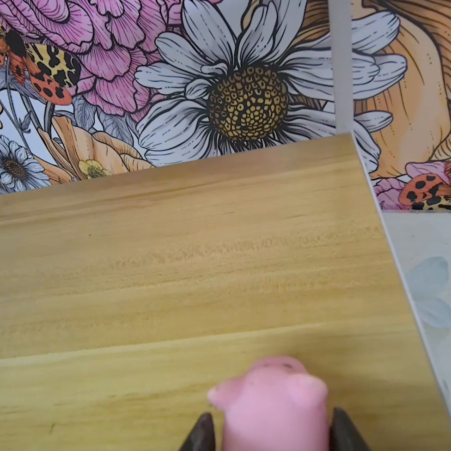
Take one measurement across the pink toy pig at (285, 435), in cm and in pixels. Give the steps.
Actual size ~ 2.8 cm
Opposite edges: (223, 437), (328, 434)
Apparent size = sqrt((328 - 223)**2 + (437 - 434)**2) = 105 px
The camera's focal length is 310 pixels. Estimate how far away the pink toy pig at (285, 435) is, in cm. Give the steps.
Distance = focal length * actual size / apparent size = 310 * 2.8 / 105 = 8.3 cm
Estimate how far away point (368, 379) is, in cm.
10.9
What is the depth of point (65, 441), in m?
0.114
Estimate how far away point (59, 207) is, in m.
0.221
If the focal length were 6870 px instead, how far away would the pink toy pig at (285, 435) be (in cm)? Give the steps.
Distance = focal length * actual size / apparent size = 6870 * 2.8 / 105 = 183.2 cm
